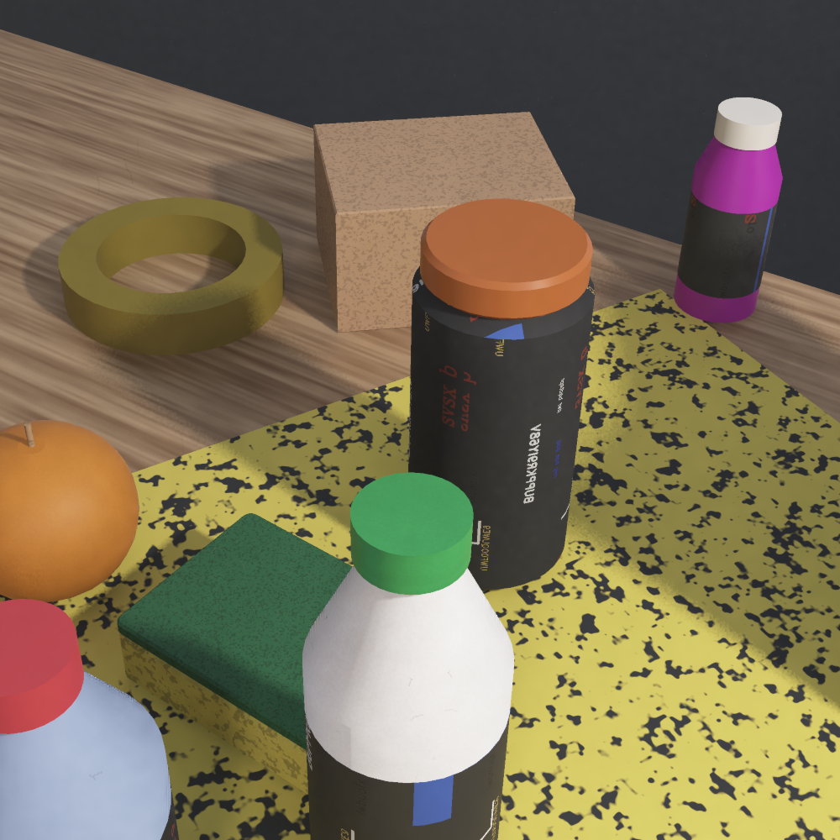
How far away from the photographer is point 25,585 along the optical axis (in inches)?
19.90

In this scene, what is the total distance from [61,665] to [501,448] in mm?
219

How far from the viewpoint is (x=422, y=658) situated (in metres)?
0.34

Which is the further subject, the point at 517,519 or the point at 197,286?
the point at 197,286

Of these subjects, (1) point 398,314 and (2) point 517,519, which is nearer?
(2) point 517,519

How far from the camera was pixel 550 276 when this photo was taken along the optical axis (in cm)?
45.9

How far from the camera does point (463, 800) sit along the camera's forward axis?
0.36 metres

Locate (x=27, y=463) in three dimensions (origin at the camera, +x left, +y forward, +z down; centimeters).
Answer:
(14.5, 50.3, 1.6)

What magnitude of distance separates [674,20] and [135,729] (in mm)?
2418

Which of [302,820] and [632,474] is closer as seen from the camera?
[302,820]

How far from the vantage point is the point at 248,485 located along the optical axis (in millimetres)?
594

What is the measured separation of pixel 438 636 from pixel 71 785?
0.308 feet

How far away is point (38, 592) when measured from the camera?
1.673 feet

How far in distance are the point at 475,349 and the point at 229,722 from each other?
0.15 meters

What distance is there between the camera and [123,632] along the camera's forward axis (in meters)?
0.49

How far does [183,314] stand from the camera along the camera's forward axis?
657mm

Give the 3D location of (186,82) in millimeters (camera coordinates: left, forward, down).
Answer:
(394, 2295, -568)
